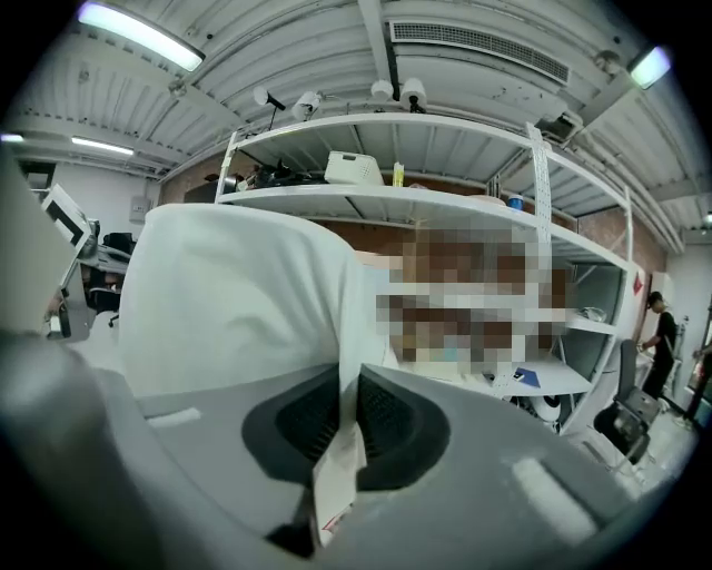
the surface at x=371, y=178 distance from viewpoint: 73.9 cm
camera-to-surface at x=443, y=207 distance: 65.5 cm
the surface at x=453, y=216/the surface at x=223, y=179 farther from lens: the surface at x=223, y=179
